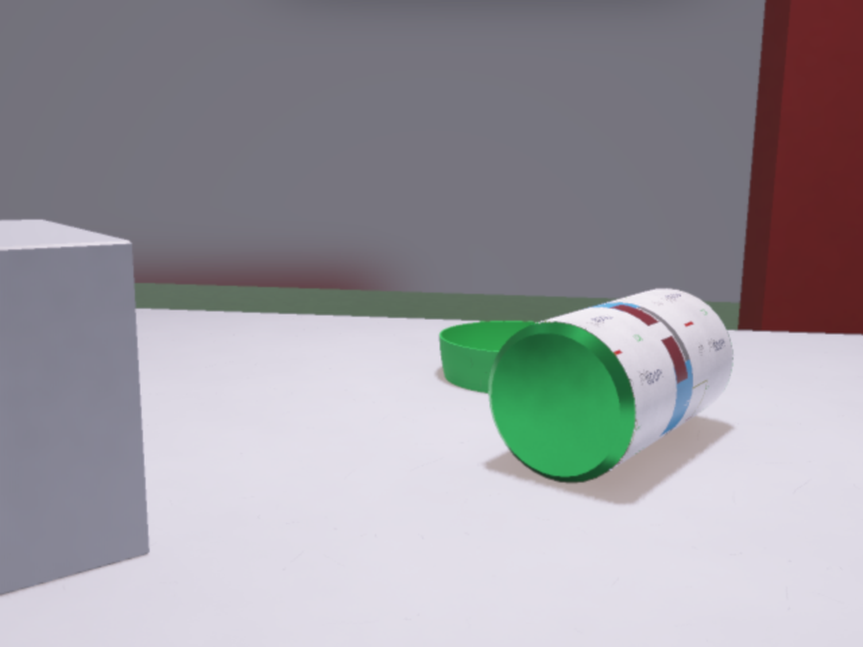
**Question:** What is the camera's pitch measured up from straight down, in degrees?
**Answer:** approx. 79 deg

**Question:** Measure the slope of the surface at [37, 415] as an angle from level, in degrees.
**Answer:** approx. 90 deg

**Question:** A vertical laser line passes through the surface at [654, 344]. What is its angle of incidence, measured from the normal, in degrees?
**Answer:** approx. 49 deg

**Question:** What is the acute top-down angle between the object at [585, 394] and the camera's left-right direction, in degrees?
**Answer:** approx. 53 deg

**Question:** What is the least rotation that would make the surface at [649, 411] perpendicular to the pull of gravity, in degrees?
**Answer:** approx. 89 deg

